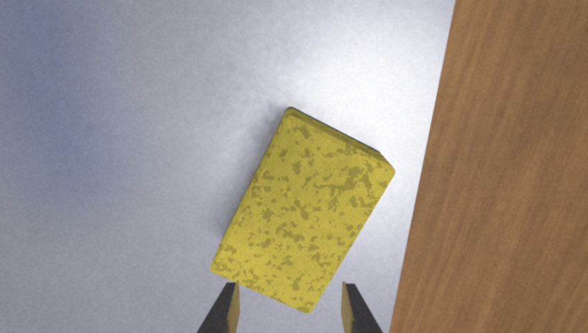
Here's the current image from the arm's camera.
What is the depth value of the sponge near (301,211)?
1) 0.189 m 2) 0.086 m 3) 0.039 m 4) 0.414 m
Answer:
1
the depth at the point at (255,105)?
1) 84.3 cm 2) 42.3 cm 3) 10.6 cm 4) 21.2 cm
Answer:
4
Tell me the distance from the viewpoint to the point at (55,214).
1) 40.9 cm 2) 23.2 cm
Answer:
2
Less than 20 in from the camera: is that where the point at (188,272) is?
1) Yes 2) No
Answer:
1
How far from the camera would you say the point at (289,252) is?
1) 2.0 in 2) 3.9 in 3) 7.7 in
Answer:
3
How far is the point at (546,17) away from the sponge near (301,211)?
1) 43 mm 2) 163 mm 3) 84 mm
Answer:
2
